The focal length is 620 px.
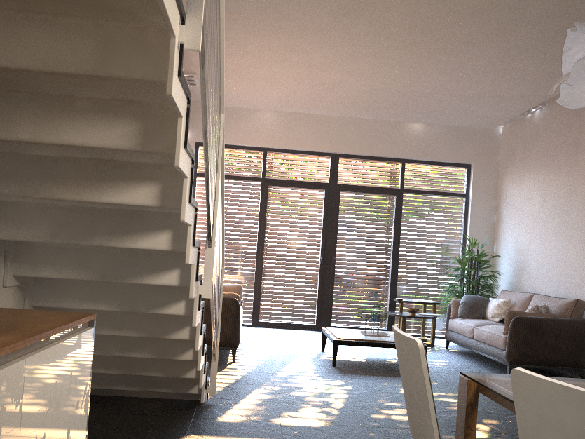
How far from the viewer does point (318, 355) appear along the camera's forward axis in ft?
24.2

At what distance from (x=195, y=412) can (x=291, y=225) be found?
19.6 feet

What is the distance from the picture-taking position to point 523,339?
6701 mm

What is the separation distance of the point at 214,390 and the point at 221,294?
734 millimetres

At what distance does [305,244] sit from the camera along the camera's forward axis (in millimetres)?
10169

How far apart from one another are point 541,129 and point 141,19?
8063mm

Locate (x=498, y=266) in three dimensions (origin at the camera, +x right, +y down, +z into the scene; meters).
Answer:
(3.31, 0.76, 9.95)

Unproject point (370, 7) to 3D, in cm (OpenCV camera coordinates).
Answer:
(70, -189, 563)

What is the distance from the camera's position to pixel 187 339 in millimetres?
3592

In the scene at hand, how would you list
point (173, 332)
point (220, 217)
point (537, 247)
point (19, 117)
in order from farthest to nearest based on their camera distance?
point (537, 247) > point (220, 217) > point (173, 332) > point (19, 117)

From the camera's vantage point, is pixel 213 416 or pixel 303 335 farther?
pixel 303 335

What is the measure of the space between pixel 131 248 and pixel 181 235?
0.23 m

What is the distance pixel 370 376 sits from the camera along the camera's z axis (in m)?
6.26

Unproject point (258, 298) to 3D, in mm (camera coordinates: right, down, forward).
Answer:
(-544, 1276, 9982)

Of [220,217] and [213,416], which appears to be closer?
[220,217]

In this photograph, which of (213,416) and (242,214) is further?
(242,214)

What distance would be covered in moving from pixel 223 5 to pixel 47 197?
1.14 metres

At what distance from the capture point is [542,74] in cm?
713

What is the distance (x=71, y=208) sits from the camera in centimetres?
272

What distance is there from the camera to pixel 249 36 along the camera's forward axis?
656cm

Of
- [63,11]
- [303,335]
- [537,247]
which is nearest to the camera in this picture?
[63,11]

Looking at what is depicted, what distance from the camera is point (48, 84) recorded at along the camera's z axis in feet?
6.65

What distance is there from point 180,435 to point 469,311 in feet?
18.5
